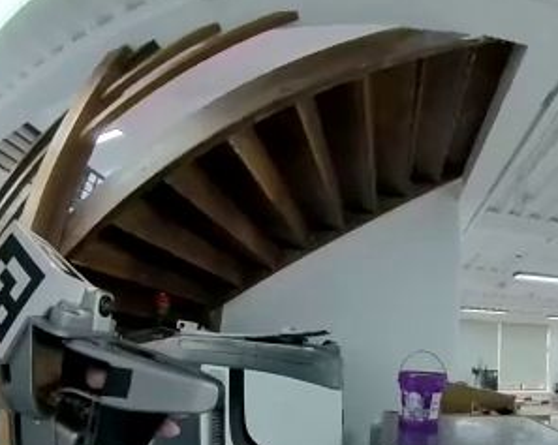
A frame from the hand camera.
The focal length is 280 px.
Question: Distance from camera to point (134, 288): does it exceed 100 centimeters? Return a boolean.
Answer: true

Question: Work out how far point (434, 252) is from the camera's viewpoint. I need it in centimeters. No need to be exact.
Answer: About 187 centimeters.

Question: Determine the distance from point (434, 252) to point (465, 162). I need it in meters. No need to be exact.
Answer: Around 0.74 meters.

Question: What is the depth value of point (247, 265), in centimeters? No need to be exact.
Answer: The camera is 215 centimeters from point (247, 265).

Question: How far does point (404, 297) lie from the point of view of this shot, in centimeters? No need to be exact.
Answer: Estimated at 180 centimeters.

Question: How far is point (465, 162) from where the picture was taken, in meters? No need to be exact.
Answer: That's 1.88 meters.

